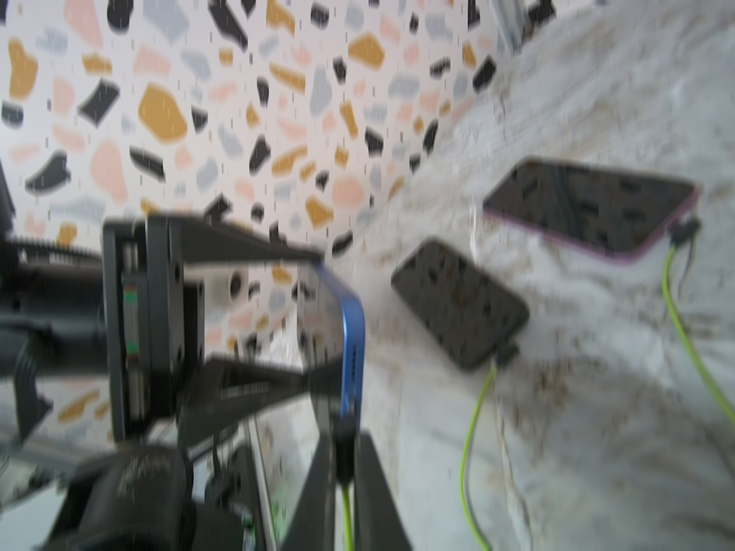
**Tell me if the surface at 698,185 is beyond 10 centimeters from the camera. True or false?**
True.

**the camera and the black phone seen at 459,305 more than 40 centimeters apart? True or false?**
False.

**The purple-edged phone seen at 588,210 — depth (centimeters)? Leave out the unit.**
26.5

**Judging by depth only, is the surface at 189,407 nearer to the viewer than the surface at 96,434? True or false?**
True.

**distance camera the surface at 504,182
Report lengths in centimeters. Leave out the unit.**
34.3

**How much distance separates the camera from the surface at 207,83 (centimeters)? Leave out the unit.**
41.9

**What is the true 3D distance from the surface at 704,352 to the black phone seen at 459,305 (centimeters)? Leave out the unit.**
14.7

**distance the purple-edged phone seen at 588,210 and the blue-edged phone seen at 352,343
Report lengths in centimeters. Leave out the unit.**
25.8

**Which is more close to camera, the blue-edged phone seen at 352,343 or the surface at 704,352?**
blue-edged phone seen at 352,343

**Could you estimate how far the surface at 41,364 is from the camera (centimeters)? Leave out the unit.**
12.6

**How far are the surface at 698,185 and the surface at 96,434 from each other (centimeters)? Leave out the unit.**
79.7

